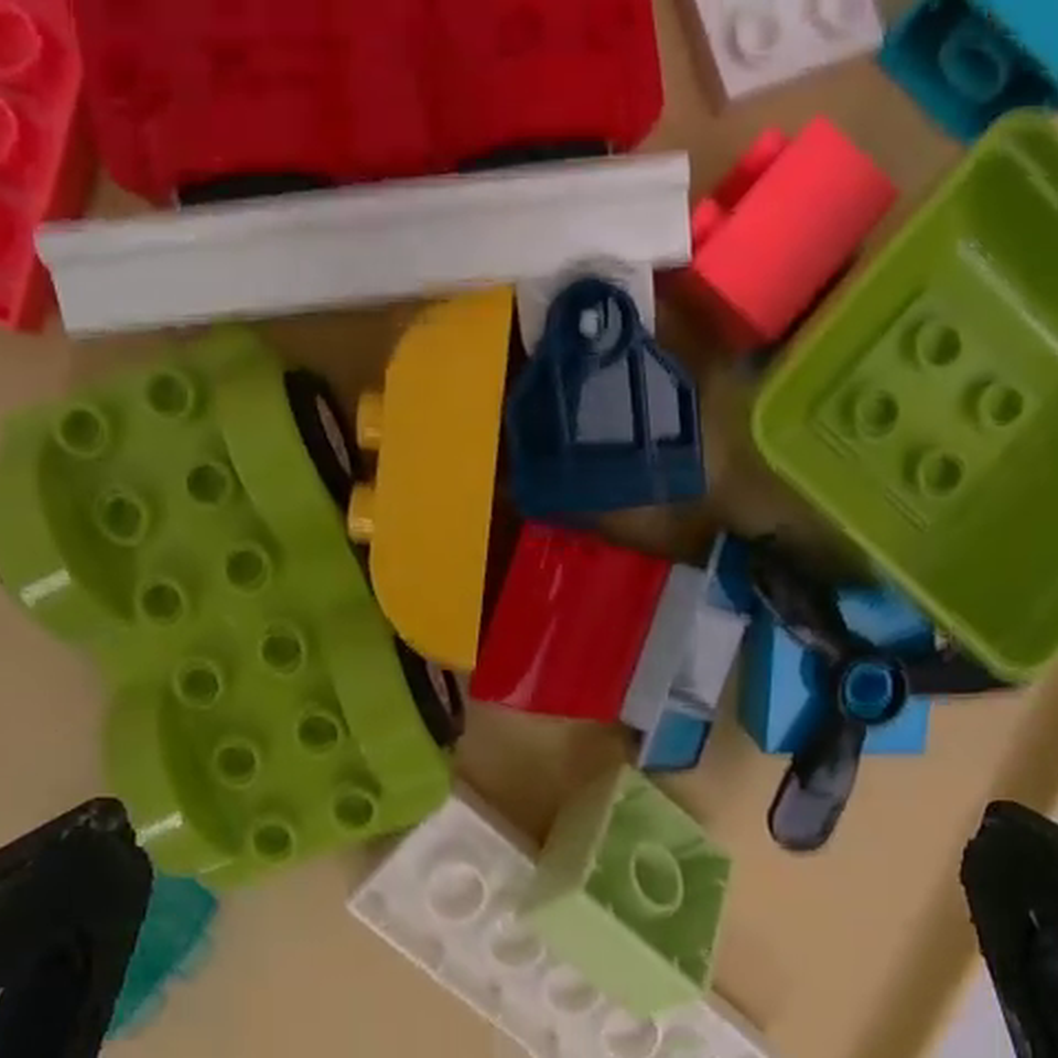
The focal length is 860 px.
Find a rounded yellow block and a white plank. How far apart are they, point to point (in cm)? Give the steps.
Rounded yellow block: pixel (441, 477), depth ≈ 14.5 cm
White plank: pixel (364, 236), depth ≈ 13.3 cm
Difference in the image plane ≈ 3.8 cm
Depth difference = 14.5 - 13.3 = 1.2 cm
Straight-line distance = √(difference in the image plane² + depth difference²) = √(3.8² + 1.2²) = 4.0 cm
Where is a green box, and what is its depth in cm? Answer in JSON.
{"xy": [992, 386], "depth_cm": 15.6}
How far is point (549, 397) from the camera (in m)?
0.143
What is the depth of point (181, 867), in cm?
15.7
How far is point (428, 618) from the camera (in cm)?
14.8
